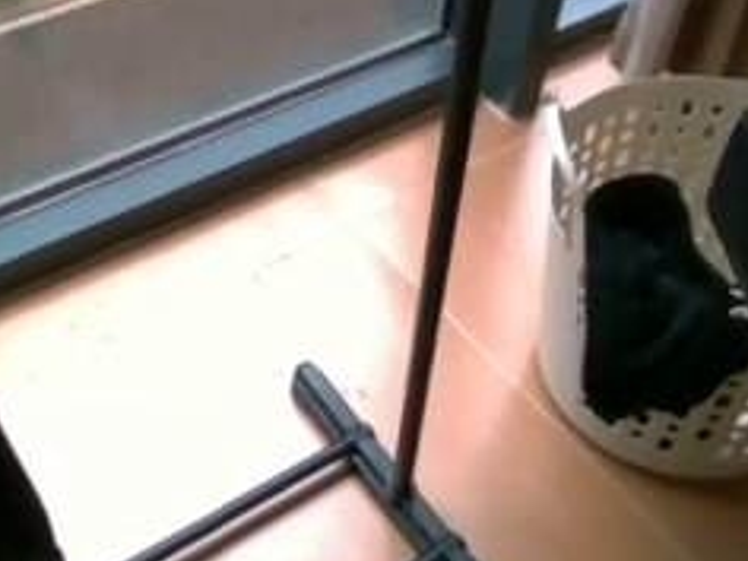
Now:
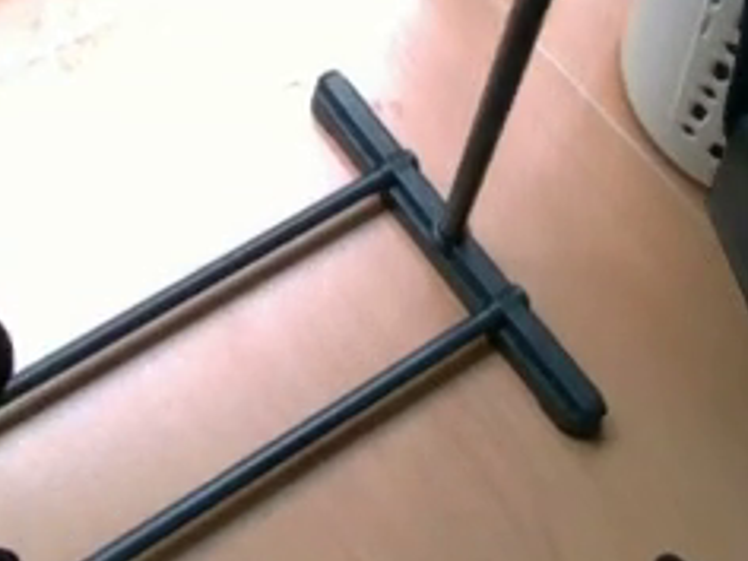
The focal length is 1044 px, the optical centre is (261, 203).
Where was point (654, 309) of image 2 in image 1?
[570, 553]
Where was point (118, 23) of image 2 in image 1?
[136, 324]
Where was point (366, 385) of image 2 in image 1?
out of view
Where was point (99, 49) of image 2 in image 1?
[121, 344]
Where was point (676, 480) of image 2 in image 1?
out of view
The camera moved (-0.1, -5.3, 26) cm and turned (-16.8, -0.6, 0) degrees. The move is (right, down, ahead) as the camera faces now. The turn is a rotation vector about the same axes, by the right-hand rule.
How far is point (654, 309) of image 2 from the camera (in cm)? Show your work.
In image 1: (570, 553)
Lens distortion: small
With the camera's turn undone = (570, 553) rotated by (16.8, 0.6, 0) degrees = (566, 235)
Parallax in x = 566 - 654 = -88 px
Pixels from centre = 566 - 261 = 305 px
Depth = (focal length * move right - pixels from centre * move ahead) / parallax = (1044 * (-0.1) - 305 * 26) / (-88) = (-104.4 - 7930) / (-88) = -8034.4 / (-88) = 91.3 cm
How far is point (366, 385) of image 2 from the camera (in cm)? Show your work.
In image 1: out of view, so can't triangulate
Estimated depth ≈ 85.6 cm
